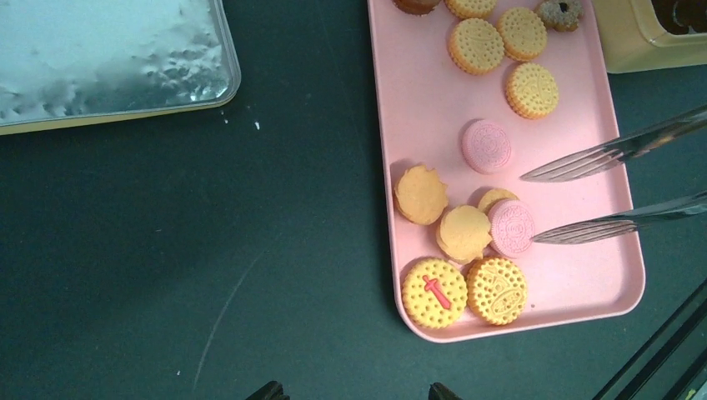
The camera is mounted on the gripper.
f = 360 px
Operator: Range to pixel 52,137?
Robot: Around 21.7 cm
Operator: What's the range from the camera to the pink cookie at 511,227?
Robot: Around 27.1 cm
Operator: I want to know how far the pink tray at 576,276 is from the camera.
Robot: Around 29.2 cm
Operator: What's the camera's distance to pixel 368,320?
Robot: Around 24.6 cm
